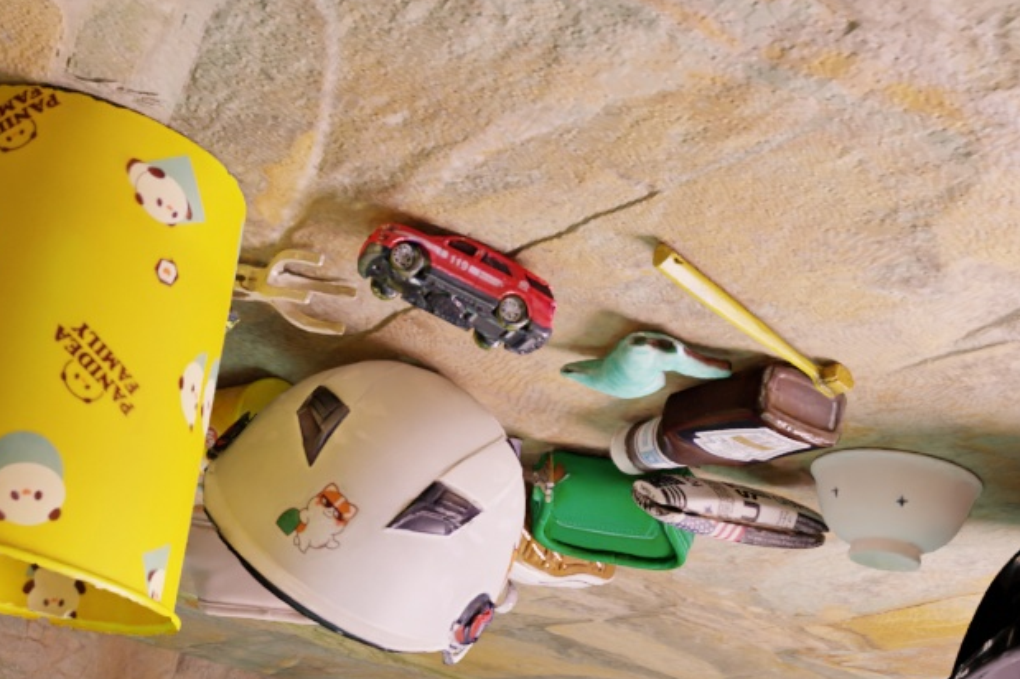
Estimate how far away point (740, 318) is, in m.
0.862
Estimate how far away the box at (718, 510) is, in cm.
110.6
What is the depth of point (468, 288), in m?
0.851
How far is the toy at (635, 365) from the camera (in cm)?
95.2
